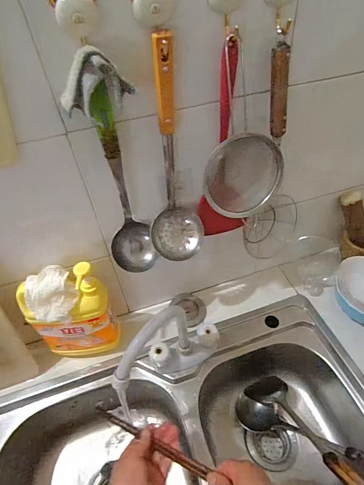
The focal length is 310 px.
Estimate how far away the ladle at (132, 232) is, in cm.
47.6
